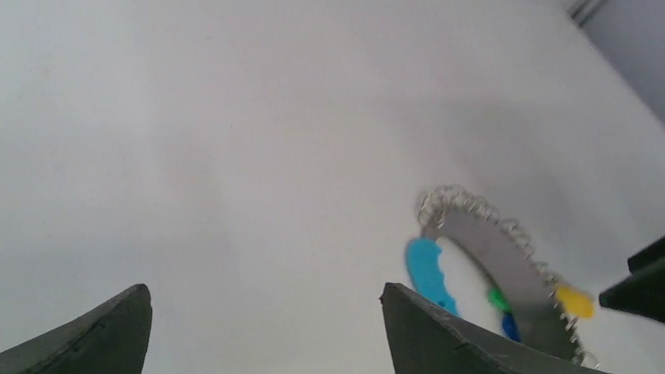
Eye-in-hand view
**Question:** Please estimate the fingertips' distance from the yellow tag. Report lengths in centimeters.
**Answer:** 36.2

